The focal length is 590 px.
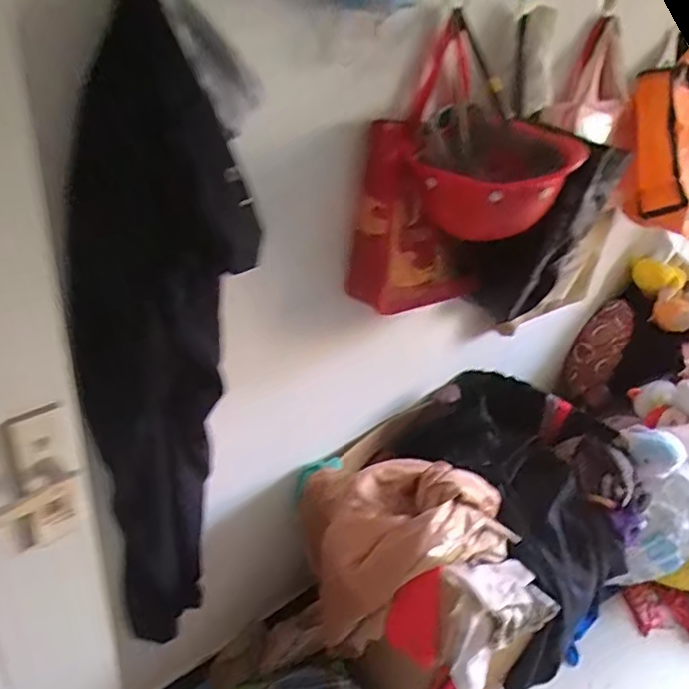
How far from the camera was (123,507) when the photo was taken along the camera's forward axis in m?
0.952

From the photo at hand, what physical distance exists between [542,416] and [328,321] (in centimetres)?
63.8

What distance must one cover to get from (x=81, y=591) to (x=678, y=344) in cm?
171.9

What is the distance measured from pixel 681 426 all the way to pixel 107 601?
1.448 m

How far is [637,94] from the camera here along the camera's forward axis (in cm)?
127.6

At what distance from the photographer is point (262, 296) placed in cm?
96.3

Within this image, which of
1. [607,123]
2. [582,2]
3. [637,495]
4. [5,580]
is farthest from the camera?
[637,495]

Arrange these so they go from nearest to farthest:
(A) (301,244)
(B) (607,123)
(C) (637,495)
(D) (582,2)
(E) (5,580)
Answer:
(E) (5,580) → (A) (301,244) → (D) (582,2) → (B) (607,123) → (C) (637,495)

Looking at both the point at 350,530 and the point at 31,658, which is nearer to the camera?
the point at 31,658

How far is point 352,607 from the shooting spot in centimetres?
107.2

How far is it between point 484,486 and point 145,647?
2.664 ft

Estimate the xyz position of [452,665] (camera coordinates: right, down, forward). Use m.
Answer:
(0.212, 0.629, 1.146)

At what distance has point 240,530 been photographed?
4.113ft

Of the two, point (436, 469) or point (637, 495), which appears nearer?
point (436, 469)

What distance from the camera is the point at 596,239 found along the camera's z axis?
139.0cm

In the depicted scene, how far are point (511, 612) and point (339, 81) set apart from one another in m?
1.018

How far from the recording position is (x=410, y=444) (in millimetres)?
1388

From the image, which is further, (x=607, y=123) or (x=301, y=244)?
(x=607, y=123)

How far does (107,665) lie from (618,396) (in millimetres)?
1652

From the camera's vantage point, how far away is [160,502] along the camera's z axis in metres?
0.975

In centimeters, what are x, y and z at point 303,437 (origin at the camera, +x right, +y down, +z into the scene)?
(-9.0, 20.2, 126.9)

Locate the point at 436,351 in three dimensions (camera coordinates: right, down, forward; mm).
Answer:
(212, 17, 1345)

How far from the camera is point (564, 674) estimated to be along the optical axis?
1.549 metres
